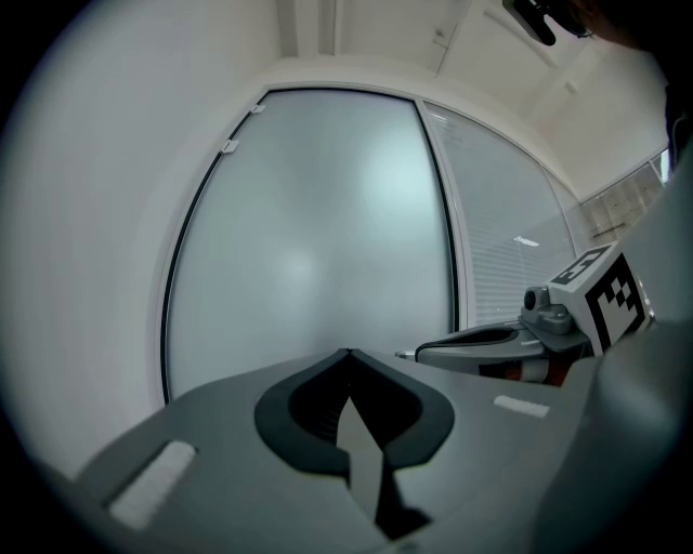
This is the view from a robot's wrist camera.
closer to viewer the door near x=315, y=238 vs pixel x=363, y=360 ... pixel x=363, y=360
measured distance the door near x=315, y=238 to pixel x=363, y=360 (cm) ... 37.4
pixel x=300, y=268 camera distance (cm) ... 40.5
pixel x=303, y=266 distance from lens (cm) ... 40.6
pixel x=216, y=337 depth from viewpoint (cm) ... 35.0
